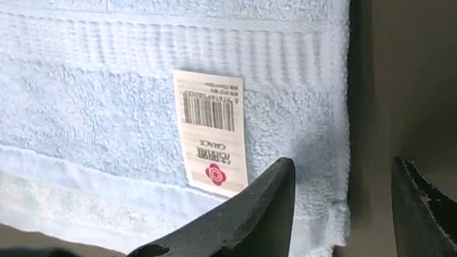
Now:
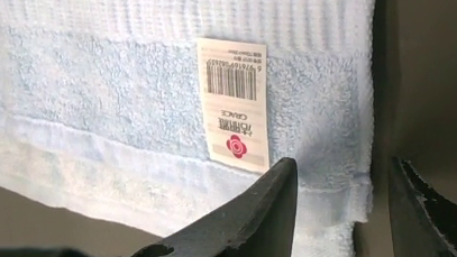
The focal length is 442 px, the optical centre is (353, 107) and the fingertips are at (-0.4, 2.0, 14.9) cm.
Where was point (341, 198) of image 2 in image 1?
[319, 224]
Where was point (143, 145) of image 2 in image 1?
[120, 172]
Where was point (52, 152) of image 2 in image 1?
[24, 178]
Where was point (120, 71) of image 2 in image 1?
[94, 100]
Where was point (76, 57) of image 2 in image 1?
[47, 86]
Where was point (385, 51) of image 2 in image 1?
[361, 84]
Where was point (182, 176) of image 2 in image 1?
[161, 202]
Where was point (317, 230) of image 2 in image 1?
[298, 252]
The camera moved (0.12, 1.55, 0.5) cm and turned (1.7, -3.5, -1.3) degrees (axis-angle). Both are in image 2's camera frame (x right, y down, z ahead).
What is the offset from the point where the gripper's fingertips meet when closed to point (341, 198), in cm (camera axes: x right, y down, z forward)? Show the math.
Match in image 1: (319, 224)
Lens distortion: small
Without the rotation = (319, 224) rotated by (-1.7, 3.5, 1.3) degrees = (343, 237)
Shift in y = 237 - 198 = 39 px
Pixels from centre = 237 - 107 = 130 px
Depth = (focal length * move down - pixels from centre * move ahead) / shift = (442 * 1.55 - 130 * 0.5) / 39 = (685.1 - 65) / 39 = 620.1 / 39 = 15.9 cm
Right of the camera = (x - centre x) * depth / focal length = (341 - 353) * 15.9 / 442 = -0.4 cm
Down from the camera = (y - centre y) * depth / focal length = (198 - 107) * 15.9 / 442 = 3.3 cm
From the fingertips = (right, down, depth) - fingertips = (-0.4, 3.3, 15.9) - (-0.4, 2.0, 14.9) = (0.0, 1.3, 1.0) cm
Between the fingers? maybe
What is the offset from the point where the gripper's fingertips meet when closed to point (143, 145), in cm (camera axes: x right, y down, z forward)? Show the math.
Match in image 1: (120, 172)
Lens distortion: small
Without the rotation = (120, 172) rotated by (-1.7, 3.5, 1.3) degrees = (151, 178)
Shift in y = 178 - 145 = 33 px
Pixels from centre = 178 - 107 = 71 px
Depth = (focal length * move down - pixels from centre * move ahead) / shift = (442 * 1.55 - 71 * 0.5) / 33 = (685.1 - 35.5) / 33 = 649.6 / 33 = 19.7 cm
Right of the camera = (x - centre x) * depth / focal length = (143 - 353) * 19.7 / 442 = -9.4 cm
Down from the camera = (y - centre y) * depth / focal length = (145 - 107) * 19.7 / 442 = 1.7 cm
From the fingertips = (right, down, depth) - fingertips = (-9.4, 1.7, 19.7) - (-0.4, 2.0, 14.9) = (-9.0, -0.3, 4.8) cm
Between the fingers? no
